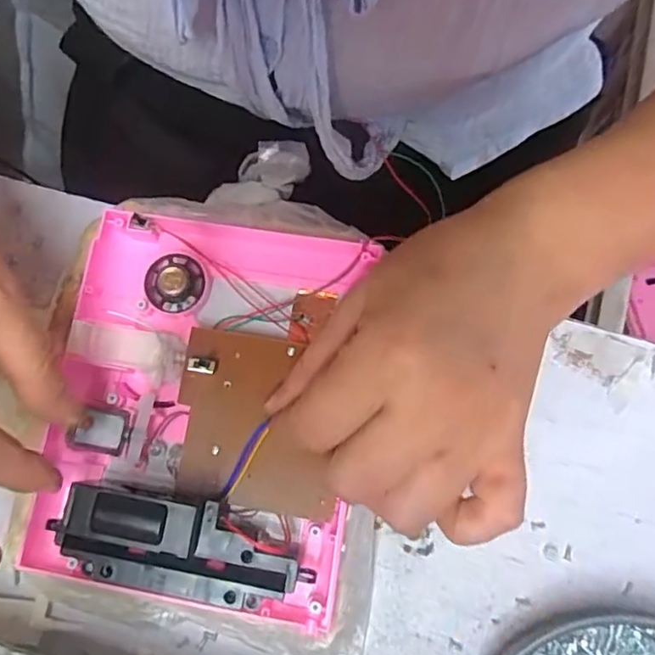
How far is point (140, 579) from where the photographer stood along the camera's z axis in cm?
24.0

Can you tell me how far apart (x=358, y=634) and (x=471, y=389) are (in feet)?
0.388

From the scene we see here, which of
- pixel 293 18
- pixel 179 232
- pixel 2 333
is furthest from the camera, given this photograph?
pixel 179 232

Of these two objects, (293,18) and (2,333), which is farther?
(293,18)

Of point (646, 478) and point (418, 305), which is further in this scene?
point (646, 478)

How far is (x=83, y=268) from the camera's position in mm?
264

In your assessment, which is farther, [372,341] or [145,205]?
[145,205]

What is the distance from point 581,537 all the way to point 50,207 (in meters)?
0.315

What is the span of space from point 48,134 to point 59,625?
669 mm

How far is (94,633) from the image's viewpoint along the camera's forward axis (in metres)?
0.267

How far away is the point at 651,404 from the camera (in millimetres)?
305

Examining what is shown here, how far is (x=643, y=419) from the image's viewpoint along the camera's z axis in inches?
11.95

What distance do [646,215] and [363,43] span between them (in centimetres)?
13.0

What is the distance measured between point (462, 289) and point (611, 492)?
152 mm

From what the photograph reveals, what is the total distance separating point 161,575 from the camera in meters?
0.239

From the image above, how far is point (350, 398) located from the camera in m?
0.203

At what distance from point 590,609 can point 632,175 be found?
0.624 feet

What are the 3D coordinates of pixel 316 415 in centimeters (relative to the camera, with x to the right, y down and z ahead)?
(-0.5, 3.0, 20.8)

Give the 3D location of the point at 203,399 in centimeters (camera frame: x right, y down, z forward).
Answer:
(-5.5, 3.2, 25.8)

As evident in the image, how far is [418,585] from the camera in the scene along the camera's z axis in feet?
0.927

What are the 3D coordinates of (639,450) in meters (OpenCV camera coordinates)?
(0.145, 0.058, 0.300)

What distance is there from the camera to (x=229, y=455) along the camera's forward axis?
0.254 m

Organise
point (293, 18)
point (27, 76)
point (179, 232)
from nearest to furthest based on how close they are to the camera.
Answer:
point (293, 18) → point (179, 232) → point (27, 76)
